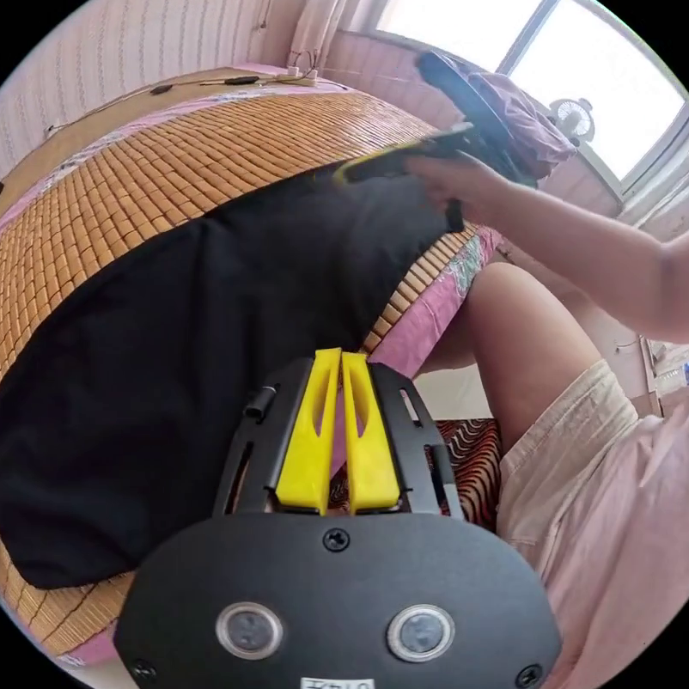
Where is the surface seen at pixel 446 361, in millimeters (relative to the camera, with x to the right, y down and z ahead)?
(260, 42, 583)

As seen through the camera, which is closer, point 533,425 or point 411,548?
point 411,548

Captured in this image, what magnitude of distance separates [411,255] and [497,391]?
0.252 m

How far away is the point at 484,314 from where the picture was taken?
38.0cm

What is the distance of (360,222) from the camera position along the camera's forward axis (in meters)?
0.359

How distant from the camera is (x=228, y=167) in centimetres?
36.5

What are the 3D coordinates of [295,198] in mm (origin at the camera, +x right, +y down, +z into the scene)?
(-80, -235, 347)

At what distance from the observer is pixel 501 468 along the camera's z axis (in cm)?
24.7

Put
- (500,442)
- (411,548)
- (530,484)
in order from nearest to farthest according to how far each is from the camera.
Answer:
(411,548) < (530,484) < (500,442)

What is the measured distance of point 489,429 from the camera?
301 millimetres

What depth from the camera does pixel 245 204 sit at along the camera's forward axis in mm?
319

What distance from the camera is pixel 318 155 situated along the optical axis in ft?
1.449

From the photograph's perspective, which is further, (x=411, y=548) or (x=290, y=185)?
(x=290, y=185)

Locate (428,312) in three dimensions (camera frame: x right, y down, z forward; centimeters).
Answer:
(12.4, -4.8, 34.3)

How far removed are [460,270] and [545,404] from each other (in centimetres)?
27.4

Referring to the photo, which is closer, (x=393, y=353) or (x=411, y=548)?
(x=411, y=548)

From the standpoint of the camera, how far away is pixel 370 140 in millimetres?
551

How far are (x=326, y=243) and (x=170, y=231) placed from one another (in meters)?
0.223

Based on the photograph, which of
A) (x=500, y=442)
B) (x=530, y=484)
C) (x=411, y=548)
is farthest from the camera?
(x=500, y=442)

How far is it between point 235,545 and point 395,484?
46 mm

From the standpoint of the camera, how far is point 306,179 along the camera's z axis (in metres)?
0.375

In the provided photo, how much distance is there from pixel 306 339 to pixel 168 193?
380mm

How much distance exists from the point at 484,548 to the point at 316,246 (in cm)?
33.7
